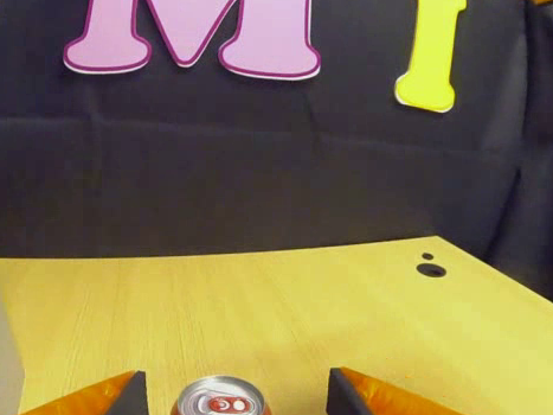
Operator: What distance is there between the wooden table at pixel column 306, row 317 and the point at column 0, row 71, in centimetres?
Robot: 56.9 cm
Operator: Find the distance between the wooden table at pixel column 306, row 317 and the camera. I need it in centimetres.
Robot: 48.5 cm
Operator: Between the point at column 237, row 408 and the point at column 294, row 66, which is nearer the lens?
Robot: the point at column 237, row 408
